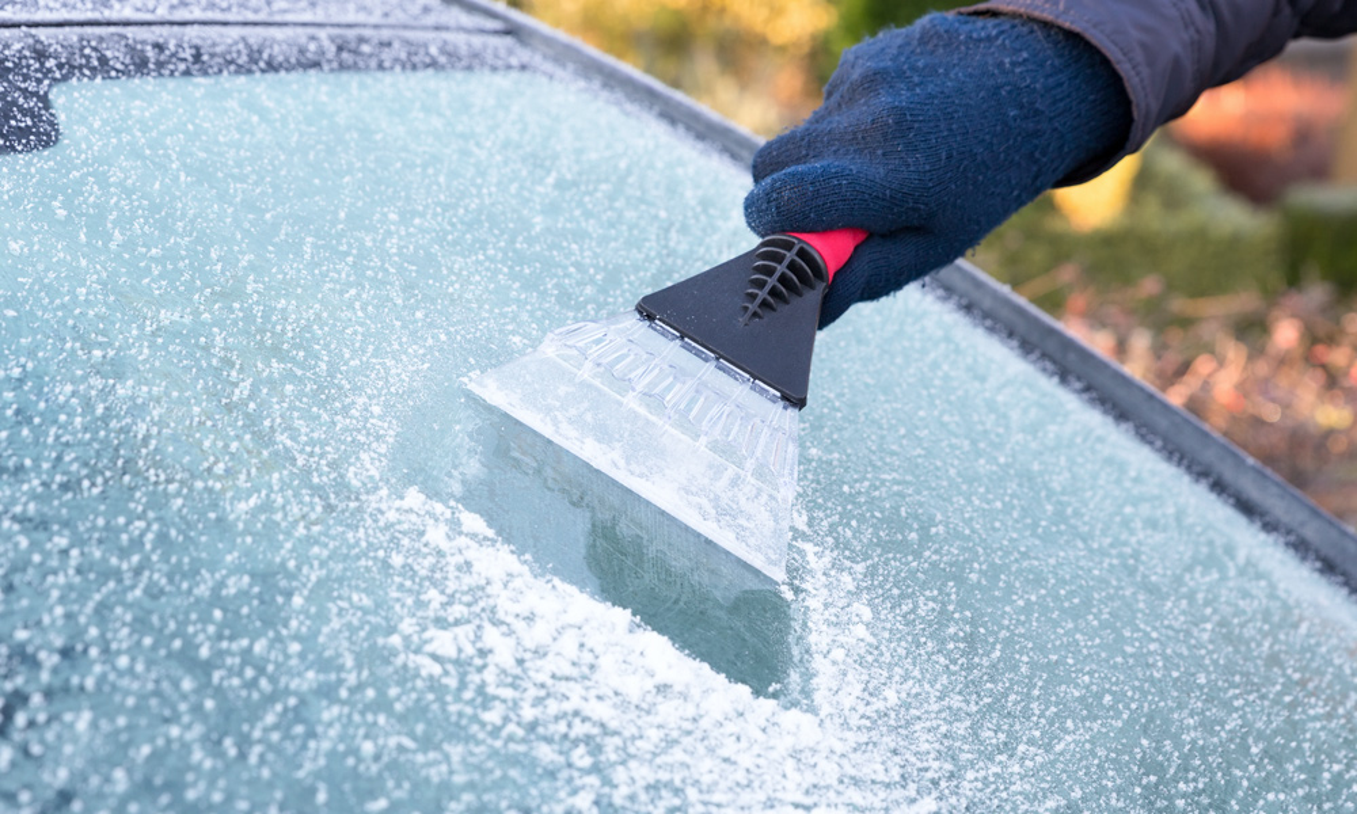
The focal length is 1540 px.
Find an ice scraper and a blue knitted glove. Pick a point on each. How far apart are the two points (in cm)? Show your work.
Ice scraper: pixel (692, 390), depth ≈ 43.8 cm
Blue knitted glove: pixel (938, 143), depth ≈ 48.5 cm
Gap in the image plane ≈ 11.1 cm
Depth gap = 48.5 − 43.8 = 4.7 cm
Total distance = √(gap in the image plane² + depth gap²) = √(11.1² + 4.7²) = 12.1 cm
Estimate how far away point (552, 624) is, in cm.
36.8
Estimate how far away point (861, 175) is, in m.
0.47
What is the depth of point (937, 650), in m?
0.42
